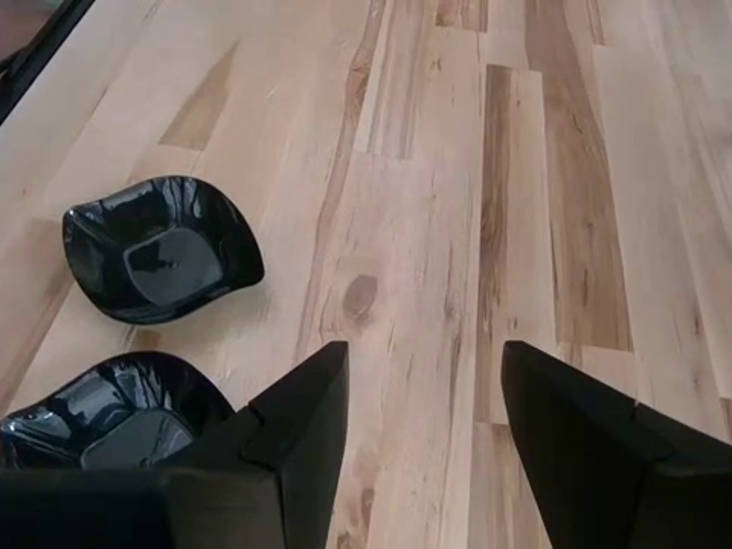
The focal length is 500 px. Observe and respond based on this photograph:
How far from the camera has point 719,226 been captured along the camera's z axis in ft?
1.03

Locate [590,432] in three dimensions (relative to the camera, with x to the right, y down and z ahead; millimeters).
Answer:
(32, 22, 68)

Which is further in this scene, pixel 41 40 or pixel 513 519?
pixel 41 40

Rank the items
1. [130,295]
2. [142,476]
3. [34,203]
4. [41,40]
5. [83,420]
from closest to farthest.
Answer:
[142,476] < [83,420] < [130,295] < [34,203] < [41,40]

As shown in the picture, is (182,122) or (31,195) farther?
(182,122)

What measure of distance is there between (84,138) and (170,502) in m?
0.35

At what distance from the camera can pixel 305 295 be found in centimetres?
27.6

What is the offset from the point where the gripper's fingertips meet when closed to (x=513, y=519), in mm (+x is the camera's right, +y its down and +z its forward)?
(52, 93, 113)

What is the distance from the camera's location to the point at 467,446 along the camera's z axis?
0.780 ft

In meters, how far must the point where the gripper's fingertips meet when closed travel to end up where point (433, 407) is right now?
0.15

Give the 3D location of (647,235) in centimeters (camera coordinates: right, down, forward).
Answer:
(17.9, -2.5, 30.7)

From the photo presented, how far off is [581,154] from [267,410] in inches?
13.05

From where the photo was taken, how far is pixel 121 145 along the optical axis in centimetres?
32.5

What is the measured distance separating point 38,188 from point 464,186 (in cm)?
26.2

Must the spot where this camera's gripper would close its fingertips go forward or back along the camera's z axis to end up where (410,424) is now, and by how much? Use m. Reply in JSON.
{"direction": "forward", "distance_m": 0.133}

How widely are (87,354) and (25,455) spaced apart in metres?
0.06

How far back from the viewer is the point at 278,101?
0.35 meters

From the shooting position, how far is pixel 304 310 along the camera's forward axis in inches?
10.68

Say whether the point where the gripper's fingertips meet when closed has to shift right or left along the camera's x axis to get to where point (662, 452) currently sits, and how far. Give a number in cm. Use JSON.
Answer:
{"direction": "right", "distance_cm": 2.1}

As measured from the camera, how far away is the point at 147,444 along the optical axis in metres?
0.23

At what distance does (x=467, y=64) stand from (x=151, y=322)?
11.70 inches

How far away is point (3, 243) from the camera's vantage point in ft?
0.93

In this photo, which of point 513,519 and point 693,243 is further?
point 693,243

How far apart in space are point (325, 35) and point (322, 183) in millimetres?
152

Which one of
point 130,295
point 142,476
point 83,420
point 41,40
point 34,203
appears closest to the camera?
point 142,476

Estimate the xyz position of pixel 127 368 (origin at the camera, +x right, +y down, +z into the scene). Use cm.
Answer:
(-10.7, 4.2, 22.6)

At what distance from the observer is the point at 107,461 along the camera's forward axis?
0.22m
